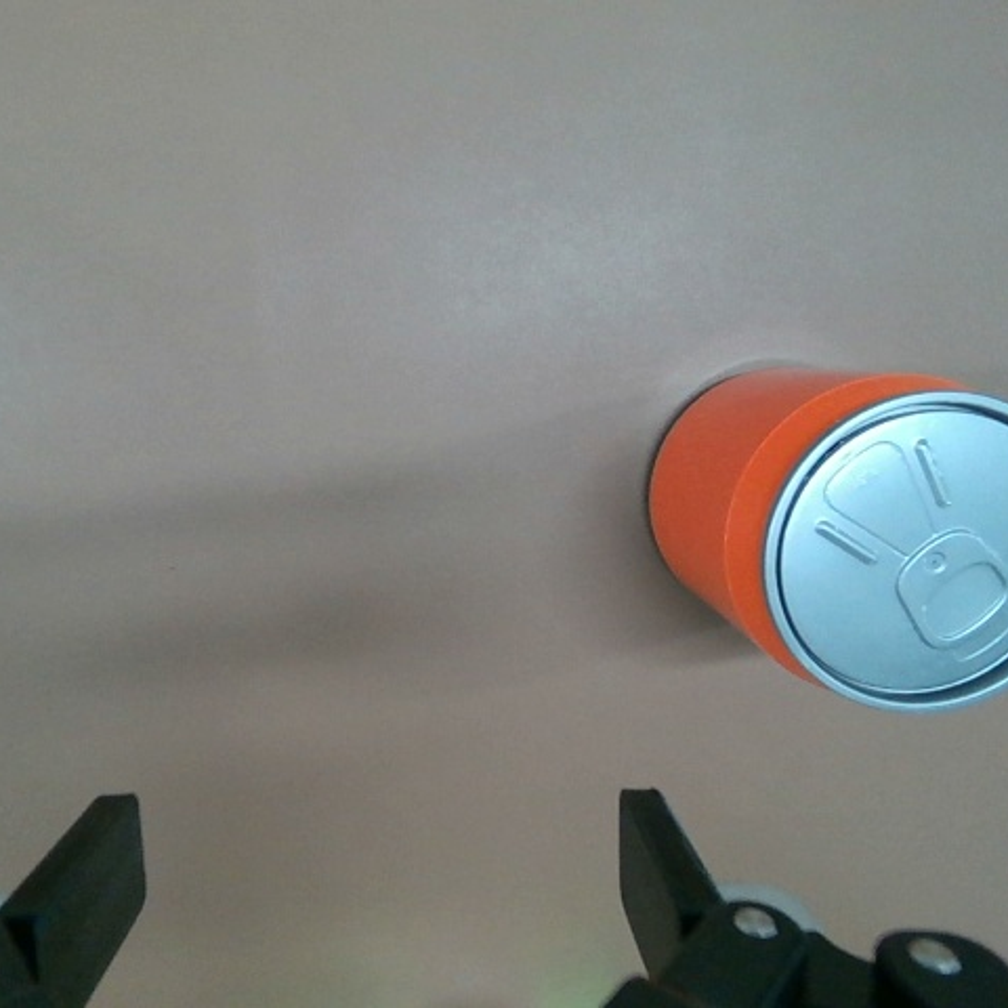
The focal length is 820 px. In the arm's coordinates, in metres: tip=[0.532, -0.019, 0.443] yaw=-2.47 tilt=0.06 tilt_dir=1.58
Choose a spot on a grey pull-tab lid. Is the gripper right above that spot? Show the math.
Grey pull-tab lid: pixel (931, 536)
Spot straight below the gripper: (438, 487)
Gap right in the image ≈ 0.251 m
Gap up in the image ≈ 0.001 m
Image right, in the arm's axes = (cos(yaw), sin(yaw)) = (cos(-2.47), sin(-2.47)) = (-0.783, -0.622)
Image up, in the arm's axes = (-sin(yaw), cos(yaw)) = (0.622, -0.783)
Move = gap right × image right + gap up × image up = 0.251 × (-0.783, -0.622) + 0.001 × (0.622, -0.783) = (-0.196, -0.157) m
Target = tip + move = (0.532, -0.019) + (-0.196, -0.157) = (0.336, -0.176) m
Distance to move = √((-0.196)² + (-0.157)²) = 0.251 m
Lined up (within 0.02 m)? 0.251 ≥ 0.02, so no
